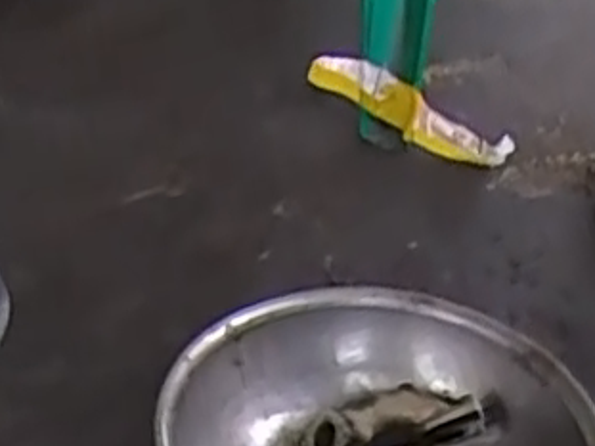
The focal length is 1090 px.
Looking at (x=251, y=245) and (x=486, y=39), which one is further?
(x=486, y=39)

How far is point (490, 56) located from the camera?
1.220 meters

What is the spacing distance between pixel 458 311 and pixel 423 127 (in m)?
0.324

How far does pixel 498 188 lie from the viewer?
39.56 inches

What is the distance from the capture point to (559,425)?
70.4 cm

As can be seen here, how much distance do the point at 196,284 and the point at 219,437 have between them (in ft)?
0.661

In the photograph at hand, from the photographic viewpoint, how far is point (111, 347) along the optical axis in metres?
0.860

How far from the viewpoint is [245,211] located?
0.984m

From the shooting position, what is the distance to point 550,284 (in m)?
0.895

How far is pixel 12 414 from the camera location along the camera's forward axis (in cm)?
77.0

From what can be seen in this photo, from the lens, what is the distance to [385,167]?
3.384 ft

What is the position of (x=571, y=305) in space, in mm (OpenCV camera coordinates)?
(215, 65, 870)

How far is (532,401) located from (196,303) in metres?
0.298

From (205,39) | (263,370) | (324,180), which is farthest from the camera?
(205,39)

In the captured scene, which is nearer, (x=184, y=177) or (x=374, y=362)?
(x=374, y=362)

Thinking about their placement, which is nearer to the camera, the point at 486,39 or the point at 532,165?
the point at 532,165

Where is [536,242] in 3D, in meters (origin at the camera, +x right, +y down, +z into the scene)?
(0.205, 0.017, 0.949)

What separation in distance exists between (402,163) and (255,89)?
23.0cm

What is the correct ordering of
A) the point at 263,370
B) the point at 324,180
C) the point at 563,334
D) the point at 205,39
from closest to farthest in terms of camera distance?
the point at 263,370 < the point at 563,334 < the point at 324,180 < the point at 205,39

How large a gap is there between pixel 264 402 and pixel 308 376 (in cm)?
3.7

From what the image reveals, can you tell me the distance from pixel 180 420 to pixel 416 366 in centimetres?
17.0

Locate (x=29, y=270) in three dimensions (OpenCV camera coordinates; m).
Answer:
(-0.225, 0.040, 0.903)

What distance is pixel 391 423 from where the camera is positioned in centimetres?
71.5
